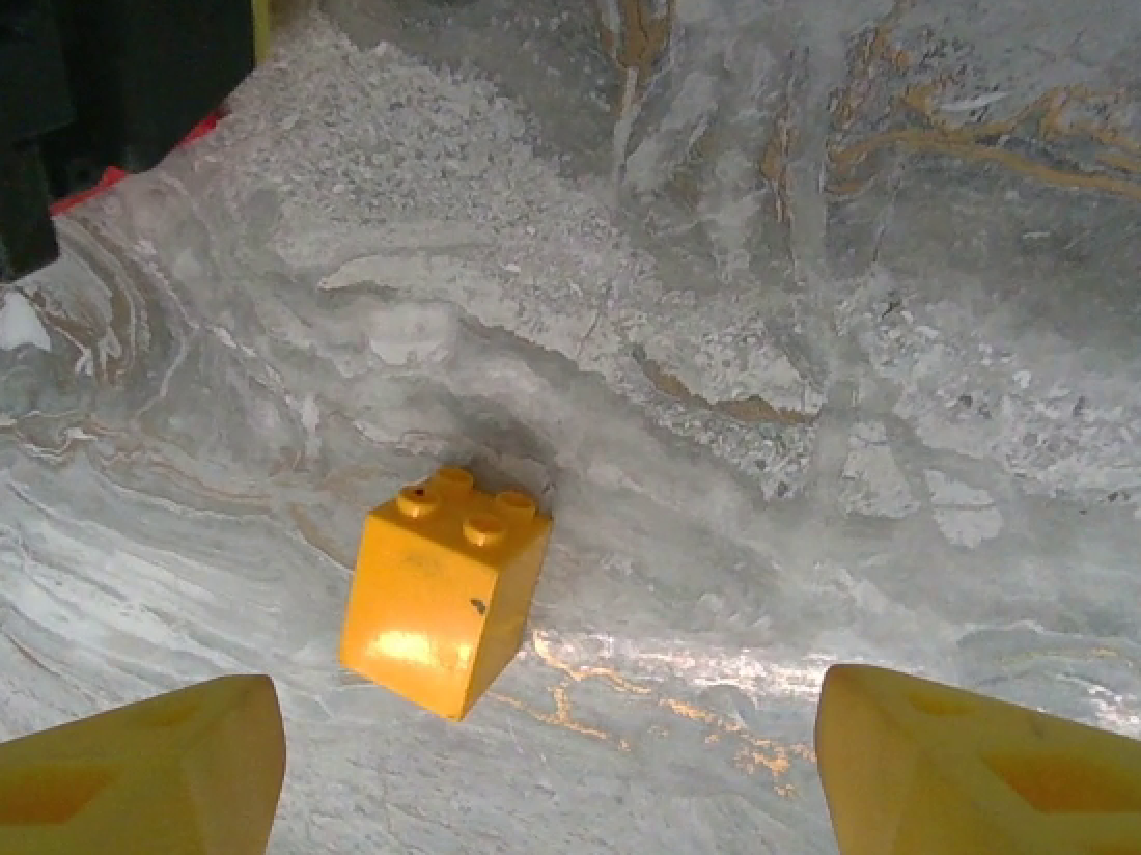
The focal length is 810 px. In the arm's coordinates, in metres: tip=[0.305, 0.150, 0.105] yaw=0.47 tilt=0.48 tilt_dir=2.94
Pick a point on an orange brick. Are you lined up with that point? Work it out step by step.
Orange brick: at (440, 600)
Spot straight below the gripper: (703, 506)
Gap right in the image ≈ -0.048 m
Gap up in the image ≈ -0.016 m
Image right, in the arm's axes = (cos(yaw), sin(yaw)) = (cos(0.47), sin(0.47)) = (0.892, 0.453)
Image up, in the arm's axes = (-sin(yaw), cos(yaw)) = (-0.453, 0.892)
Move = gap right × image right + gap up × image up = -0.048 × (0.892, 0.453) + (-0.016) × (-0.453, 0.892) = (-0.036, -0.036) m
Target = tip + move = (0.305, 0.150) + (-0.036, -0.036) = (0.269, 0.114) m
Length of the move = √((-0.036)² + (-0.036)²) = 0.051 m
Lined up (within 0.02 m)? 0.051 ≥ 0.02, so no
